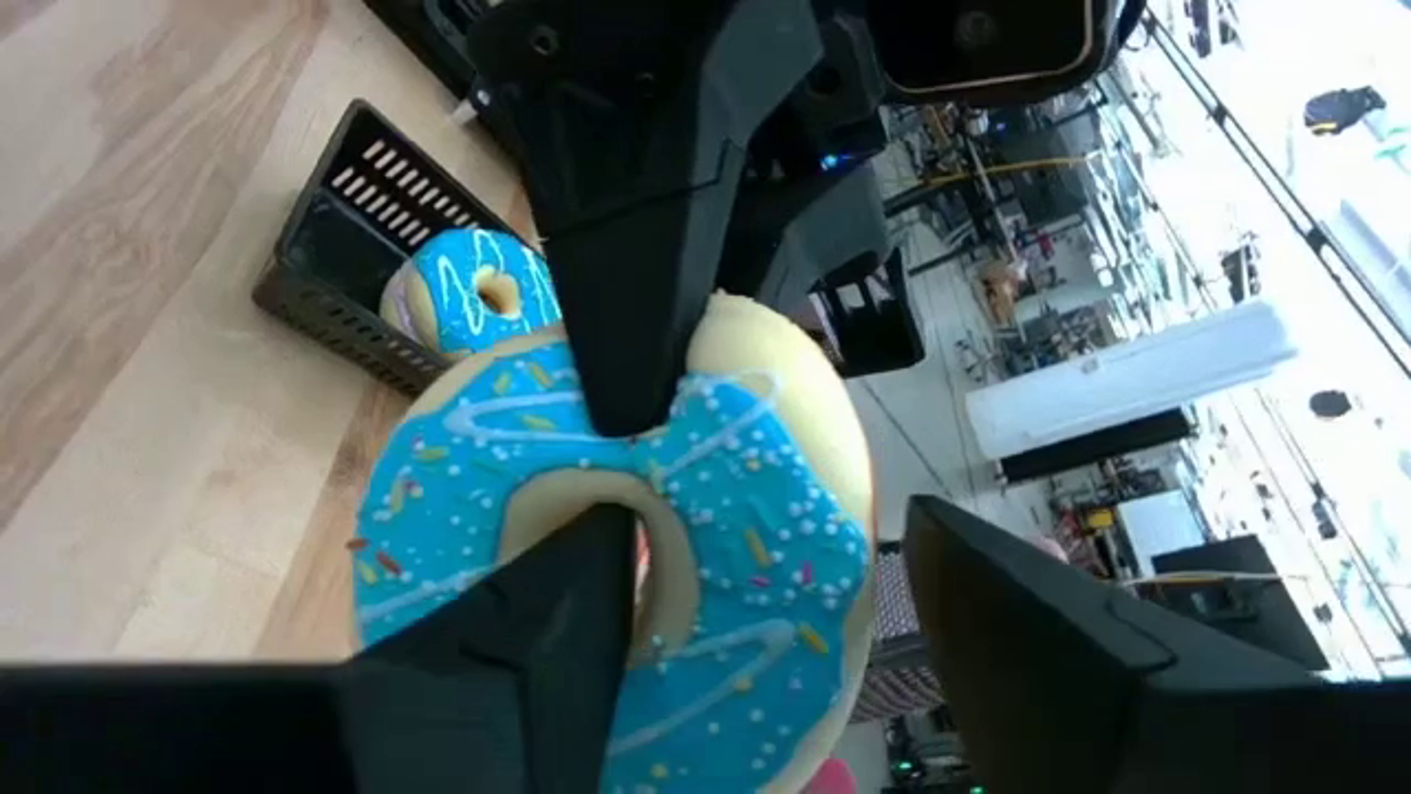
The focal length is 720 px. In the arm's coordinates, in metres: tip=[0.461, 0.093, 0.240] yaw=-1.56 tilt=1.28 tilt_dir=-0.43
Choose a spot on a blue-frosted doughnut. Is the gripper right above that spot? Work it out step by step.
Blue-frosted doughnut: at (640, 550)
Where the gripper would land: (61, 752)
Offset right in the picture ≈ -0.014 m (as if seen from straight overhead; perspective puts the point's pixel right of the landing spot)
Offset up in the picture ≈ -0.007 m (as if seen from straight overhead; perspective puts the point's pixel above the landing spot)
Picture right, in the arm's axes = (cos(yaw), sin(yaw)) = (cos(-1.56), sin(-1.56)) = (0.011, -1.000)
Picture up, in the arm's axes = (-sin(yaw), cos(yaw)) = (1.000, 0.011)
Move = offset right * picture right + offset up * picture up = -0.014 * (0.011, -1.000) + (-0.007) * (1.000, 0.011) = (-0.007, 0.014) m
Goal = tip + move = (0.461, 0.093) + (-0.007, 0.014) = (0.454, 0.107) m
Distance to move = sqrt((-0.007)^2 + 0.014^2) = 0.016 m
Lined up (within 0.02 m)? 0.016 < 0.02, so yes
